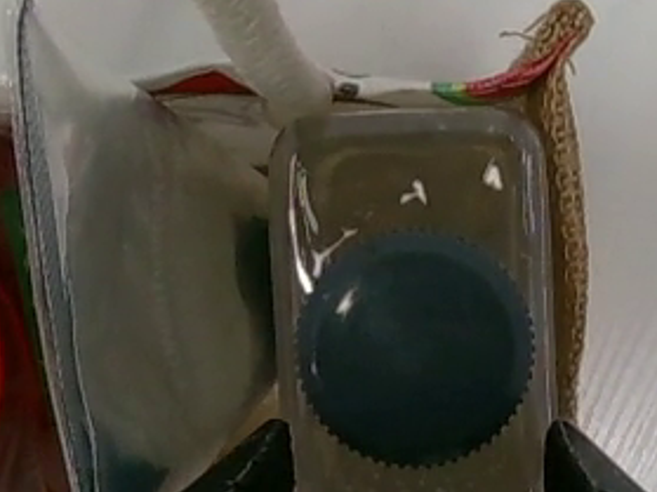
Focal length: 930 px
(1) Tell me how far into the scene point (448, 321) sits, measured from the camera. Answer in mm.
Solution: 131 mm from the camera.
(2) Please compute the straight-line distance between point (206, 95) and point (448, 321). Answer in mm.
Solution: My estimate is 68 mm.
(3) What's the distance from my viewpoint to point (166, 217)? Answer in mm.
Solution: I'd estimate 160 mm.
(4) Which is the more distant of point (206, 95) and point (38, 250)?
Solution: Point (206, 95) is more distant.
